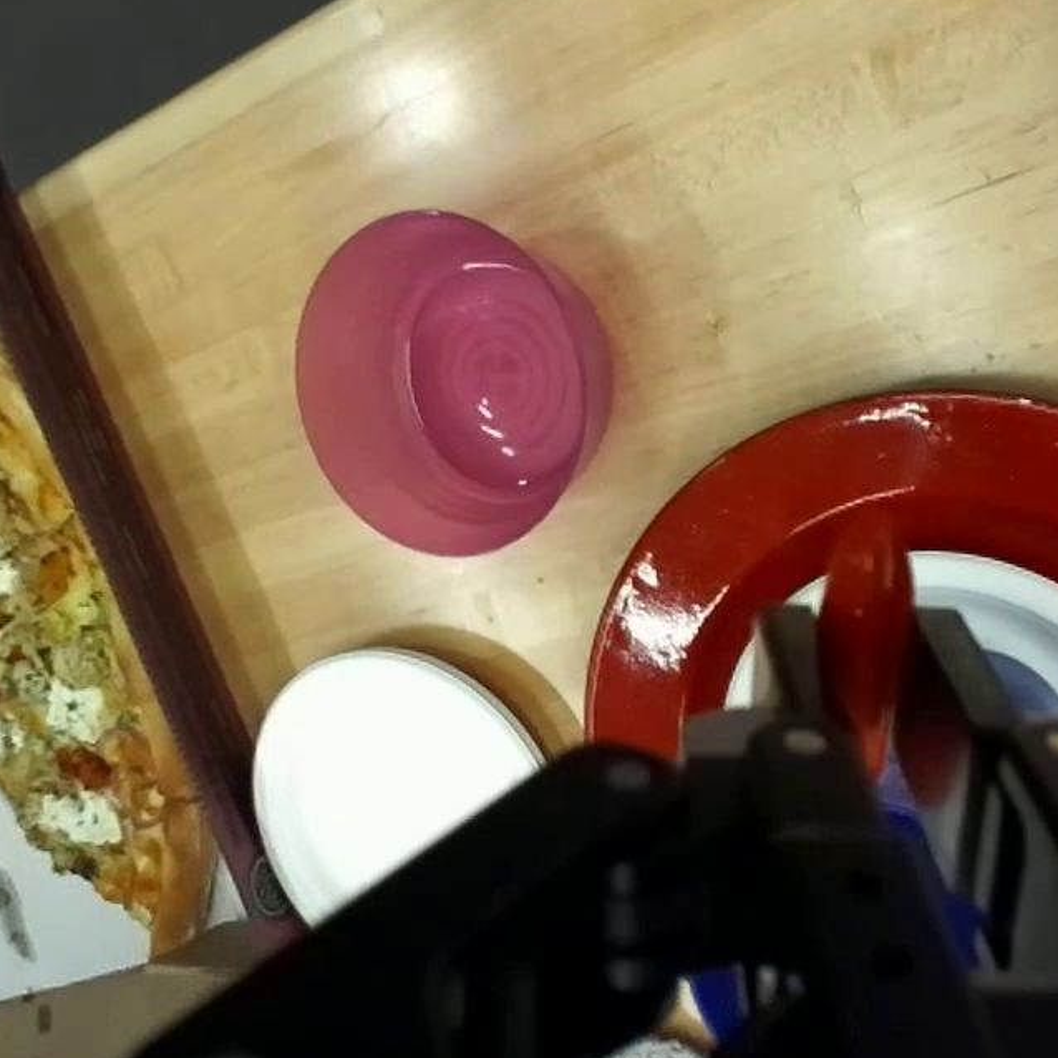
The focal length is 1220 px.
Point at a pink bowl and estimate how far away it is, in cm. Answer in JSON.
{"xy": [455, 365], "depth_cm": 45.6}
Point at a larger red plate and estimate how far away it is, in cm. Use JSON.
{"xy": [1015, 481], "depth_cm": 37.0}
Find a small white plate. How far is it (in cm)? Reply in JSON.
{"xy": [395, 747], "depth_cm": 50.8}
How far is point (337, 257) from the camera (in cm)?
41.7
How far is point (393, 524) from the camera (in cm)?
44.8
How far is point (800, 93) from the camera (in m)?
0.384
